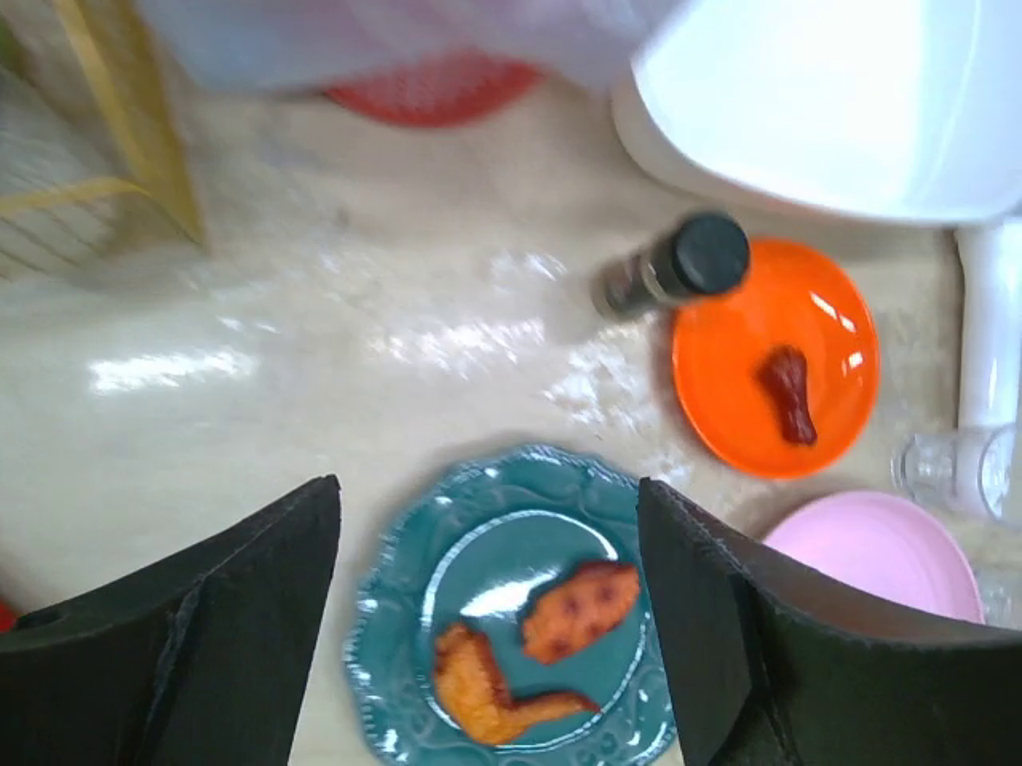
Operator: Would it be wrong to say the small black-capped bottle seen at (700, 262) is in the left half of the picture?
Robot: yes
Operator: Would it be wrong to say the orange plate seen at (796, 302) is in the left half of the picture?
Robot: yes
